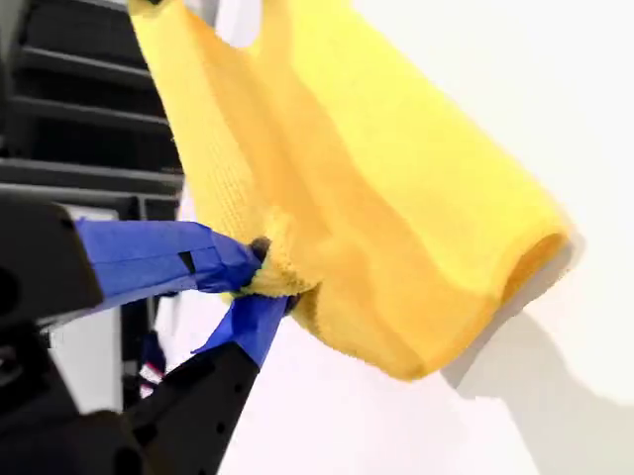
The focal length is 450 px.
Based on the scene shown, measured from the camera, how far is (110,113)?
6.354 feet
